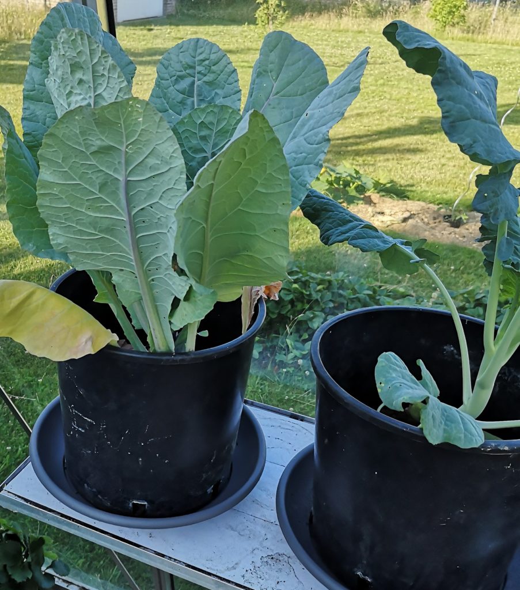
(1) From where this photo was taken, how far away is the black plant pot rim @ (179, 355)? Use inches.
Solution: 45.0 inches
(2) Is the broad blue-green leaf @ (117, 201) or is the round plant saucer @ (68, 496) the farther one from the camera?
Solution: the round plant saucer
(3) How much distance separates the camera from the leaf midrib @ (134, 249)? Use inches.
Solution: 43.5 inches
